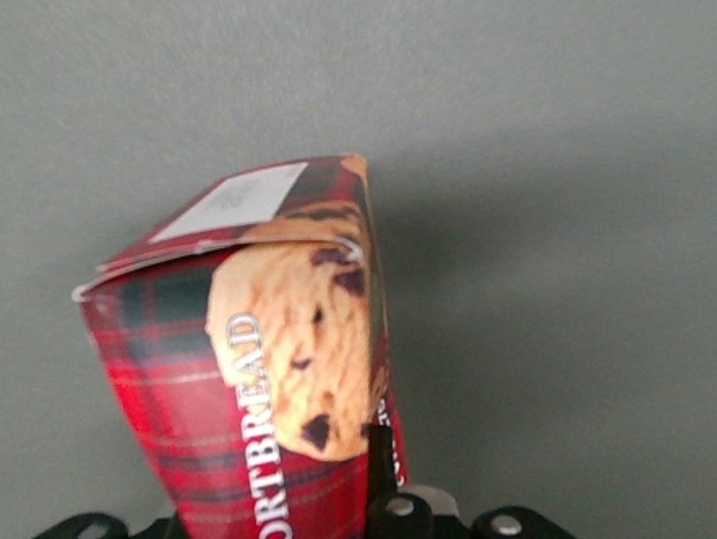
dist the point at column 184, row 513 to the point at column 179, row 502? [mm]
About 2 mm.
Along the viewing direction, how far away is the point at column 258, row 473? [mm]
About 80 mm.
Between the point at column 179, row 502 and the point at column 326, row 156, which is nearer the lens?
The point at column 179, row 502.
